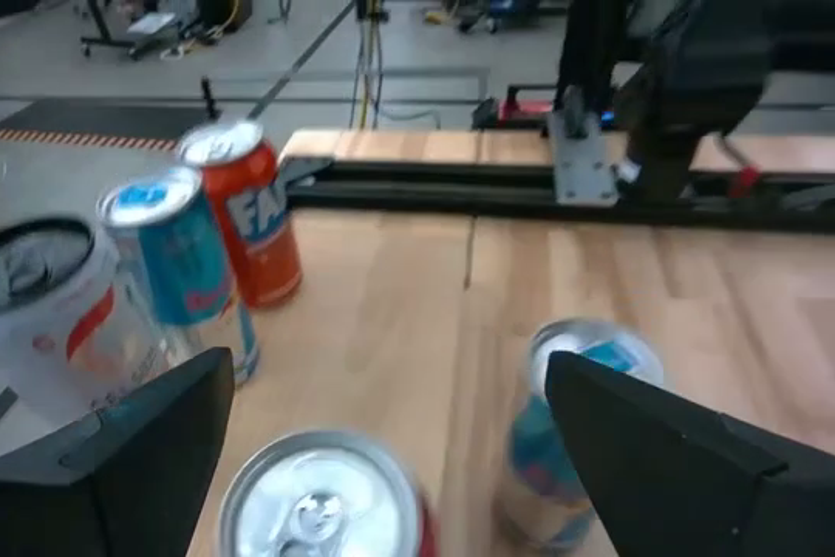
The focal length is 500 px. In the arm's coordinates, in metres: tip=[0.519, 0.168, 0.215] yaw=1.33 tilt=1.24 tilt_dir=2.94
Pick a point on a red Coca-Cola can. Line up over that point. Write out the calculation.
Red Coca-Cola can: pixel (327, 500)
Where the gripper would land: (402, 480)
Gap right in the image ≈ -0.021 m
Gap up in the image ≈ -0.004 m
Image right, in the arm's axes = (cos(yaw), sin(yaw)) = (cos(1.33), sin(1.33)) = (0.238, 0.971)
Image up, in the arm's axes = (-sin(yaw), cos(yaw)) = (-0.971, 0.238)
Move = gap right × image right + gap up × image up = -0.021 × (0.238, 0.971) + (-0.004) × (-0.971, 0.238) = (-0.001, -0.021) m
Target = tip + move = (0.519, 0.168) + (-0.001, -0.021) = (0.518, 0.147) m
Distance to move = √((-0.001)² + (-0.021)²) = 0.021 m
Lined up to begin with (within 0.02 m)? 0.021 ≥ 0.02, so no
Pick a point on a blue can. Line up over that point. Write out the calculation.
Blue can: pixel (153, 211)
Where the gripper would land: (402, 480)
Gap right in the image ≈ -0.105 m
Gap up in the image ≈ 0.133 m
Image right, in the arm's axes = (cos(yaw), sin(yaw)) = (cos(1.33), sin(1.33)) = (0.238, 0.971)
Image up, in the arm's axes = (-sin(yaw), cos(yaw)) = (-0.971, 0.238)
Move = gap right × image right + gap up × image up = -0.105 × (0.238, 0.971) + 0.133 × (-0.971, 0.238) = (-0.154, -0.070) m
Target = tip + move = (0.519, 0.168) + (-0.154, -0.070) = (0.365, 0.098) m
Distance to move = √((-0.154)² + (-0.070)²) = 0.169 m
Lined up to begin with (within 0.02 m)? 0.169 ≥ 0.02, so no
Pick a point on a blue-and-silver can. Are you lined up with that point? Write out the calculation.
Blue-and-silver can: pixel (546, 512)
Where the gripper would land: (402, 480)
Gap right in the image ≈ 0.067 m
Gap up in the image ≈ 0.043 m (as if seen from straight overhead; perspective puts the point's pixel below the landing spot)
Image right, in the arm's axes = (cos(yaw), sin(yaw)) = (cos(1.33), sin(1.33)) = (0.238, 0.971)
Image up, in the arm's axes = (-sin(yaw), cos(yaw)) = (-0.971, 0.238)
Move = gap right × image right + gap up × image up = 0.067 × (0.238, 0.971) + 0.043 × (-0.971, 0.238) = (-0.026, 0.075) m
Target = tip + move = (0.519, 0.168) + (-0.026, 0.075) = (0.493, 0.243) m
Distance to move = √((-0.026)² + 0.075²) = 0.079 m
Lined up (within 0.02 m)? 0.079 ≥ 0.02, so no
